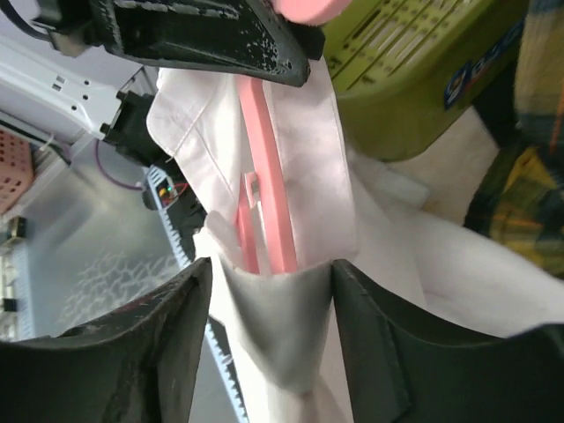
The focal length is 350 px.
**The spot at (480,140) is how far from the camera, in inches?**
14.3 in

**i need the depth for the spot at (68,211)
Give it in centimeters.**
68.9 cm

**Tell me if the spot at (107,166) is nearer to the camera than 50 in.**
Yes

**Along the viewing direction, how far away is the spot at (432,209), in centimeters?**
36.8 cm

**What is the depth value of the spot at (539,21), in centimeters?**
15.5 cm

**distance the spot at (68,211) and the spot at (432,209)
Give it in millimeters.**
672 mm

